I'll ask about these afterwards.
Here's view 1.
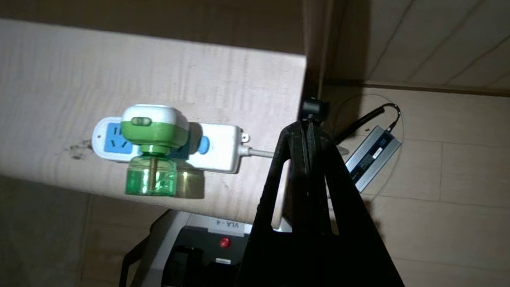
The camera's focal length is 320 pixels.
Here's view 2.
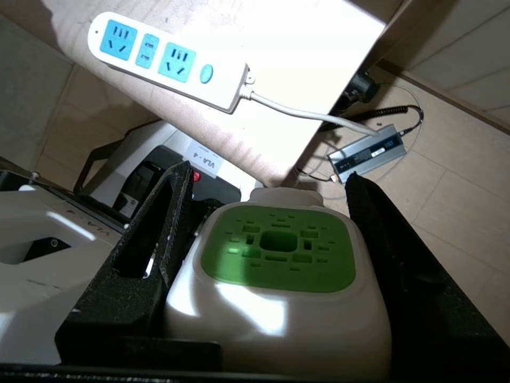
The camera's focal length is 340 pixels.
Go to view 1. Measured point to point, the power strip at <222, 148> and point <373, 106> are 34.1 inches apart.
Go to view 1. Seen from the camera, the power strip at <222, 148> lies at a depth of 15.4 inches.
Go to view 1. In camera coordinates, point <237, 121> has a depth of 16.5 inches.
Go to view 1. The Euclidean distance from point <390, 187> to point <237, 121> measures 33.7 inches.
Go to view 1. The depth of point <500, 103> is 40.6 inches.
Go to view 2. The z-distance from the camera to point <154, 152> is 38.3 inches.
